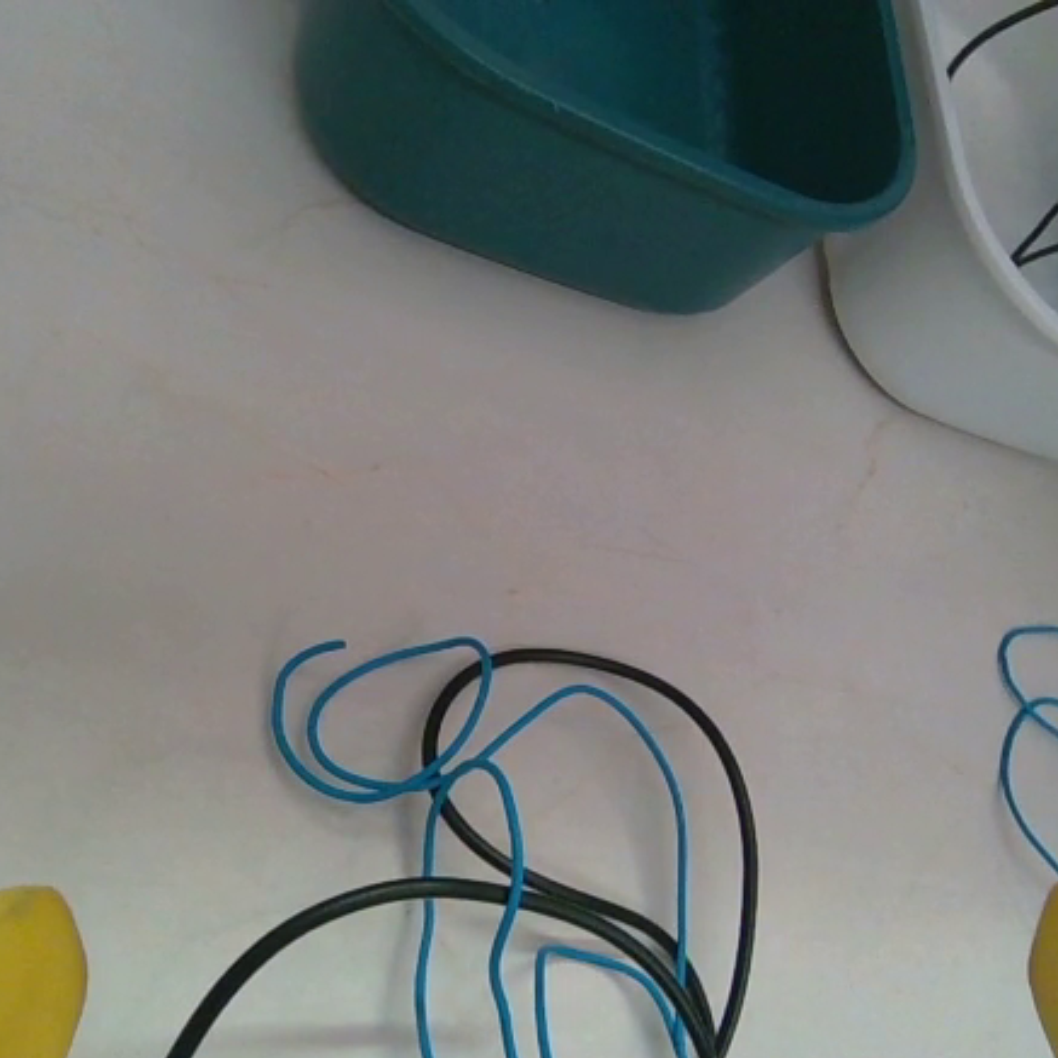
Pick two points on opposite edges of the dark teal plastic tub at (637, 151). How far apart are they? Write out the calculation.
Physical size ~ 15.1 cm
Opposite edges: (323, 156), (913, 156)
Apparent size = 913 - 323 = 590 px
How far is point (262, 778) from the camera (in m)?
0.182
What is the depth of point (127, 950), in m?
0.162
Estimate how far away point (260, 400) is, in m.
0.208
